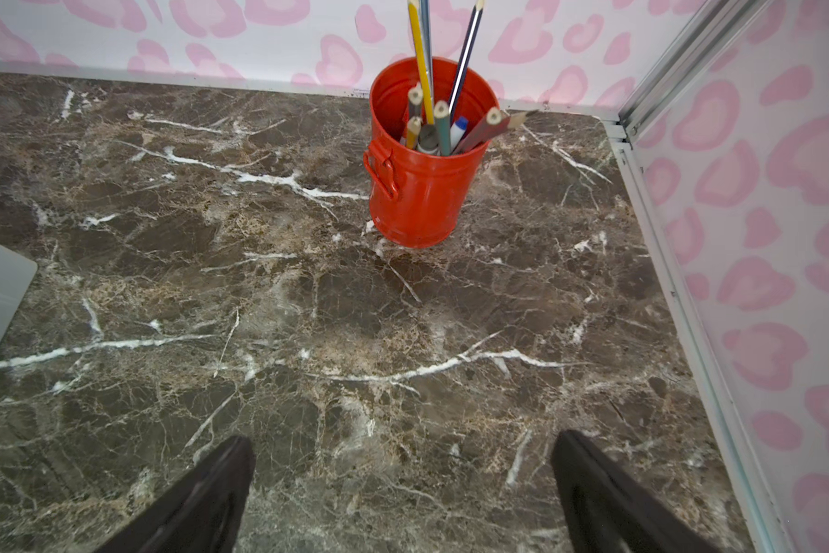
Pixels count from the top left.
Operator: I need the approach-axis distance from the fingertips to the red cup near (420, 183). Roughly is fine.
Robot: Roughly 17 centimetres.
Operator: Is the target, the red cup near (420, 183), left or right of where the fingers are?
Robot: Right.
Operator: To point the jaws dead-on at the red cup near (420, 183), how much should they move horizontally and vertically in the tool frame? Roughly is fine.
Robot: 2 centimetres right, 4 centimetres up.
